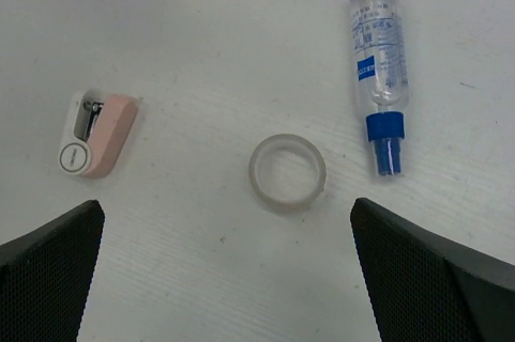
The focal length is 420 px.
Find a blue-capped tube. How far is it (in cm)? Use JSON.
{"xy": [380, 49], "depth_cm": 26.4}
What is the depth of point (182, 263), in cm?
29.3
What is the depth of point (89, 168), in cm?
29.5
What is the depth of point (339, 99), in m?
0.294
